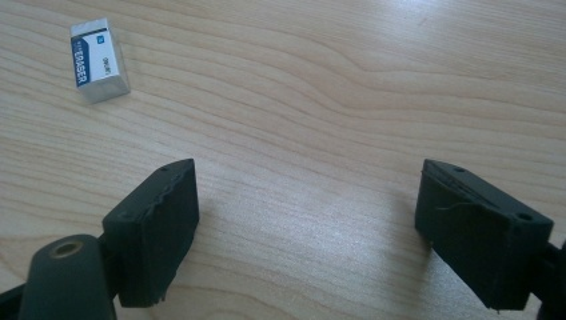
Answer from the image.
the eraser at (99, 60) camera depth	126 mm
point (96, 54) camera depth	128 mm
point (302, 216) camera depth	105 mm
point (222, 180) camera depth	111 mm
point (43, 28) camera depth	154 mm
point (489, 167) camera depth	114 mm
